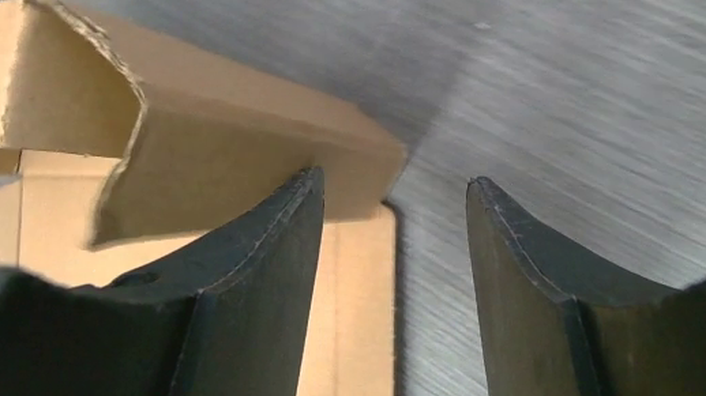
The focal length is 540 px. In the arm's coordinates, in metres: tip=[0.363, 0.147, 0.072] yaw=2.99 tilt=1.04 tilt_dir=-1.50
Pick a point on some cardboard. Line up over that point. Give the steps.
Cardboard: at (138, 139)
Where the gripper would land: (447, 184)
Error right in the image: about -0.028 m
Error up in the image: about 0.008 m
Image right, in the arm's axes = (cos(yaw), sin(yaw)) = (cos(2.99), sin(2.99)) = (-0.989, 0.151)
Image up, in the arm's axes = (-sin(yaw), cos(yaw)) = (-0.151, -0.989)
Move = error right * image right + error up * image up = -0.028 * (-0.989, 0.151) + 0.008 * (-0.151, -0.989) = (0.026, -0.012) m
New position = tip + move = (0.363, 0.147) + (0.026, -0.012) = (0.389, 0.135) m
Length of the move = sqrt(0.026^2 + (-0.012)^2) = 0.029 m
Lined up before the move (within 0.02 m)? 0.029 >= 0.02, so no
